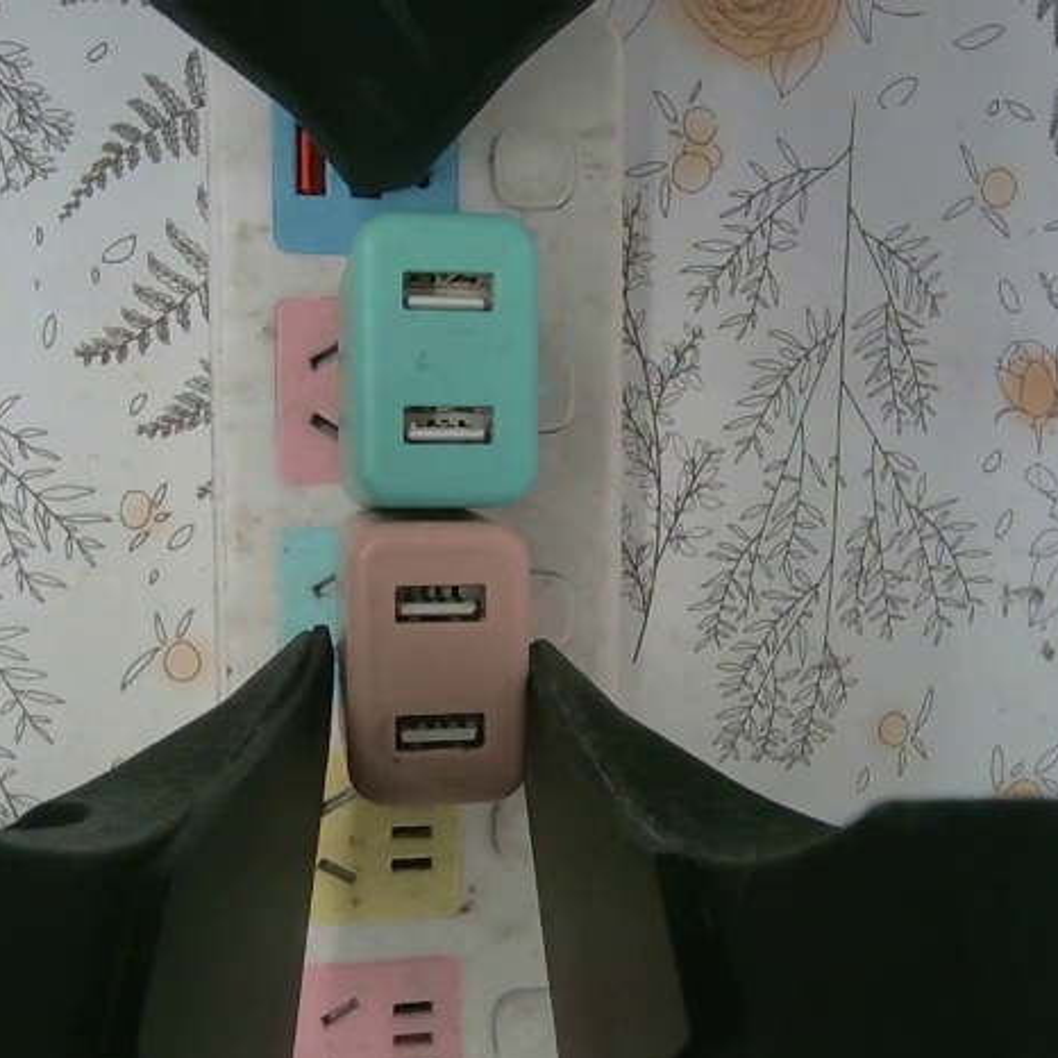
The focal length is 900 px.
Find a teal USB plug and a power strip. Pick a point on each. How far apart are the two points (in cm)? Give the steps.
Teal USB plug: at (441, 289), depth ≈ 12.2 cm
Power strip: at (543, 148), depth ≈ 16.6 cm
Gap across the image ≈ 4.4 cm
Depth gap = 16.6 - 12.2 = 4.4 cm
Distance = sqrt(gap across the image^2 + depth gap^2) = sqrt(4.4^2 + 4.4^2) = 6.2 cm
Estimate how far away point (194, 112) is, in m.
0.186
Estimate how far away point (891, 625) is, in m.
0.216
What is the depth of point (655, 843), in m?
0.063
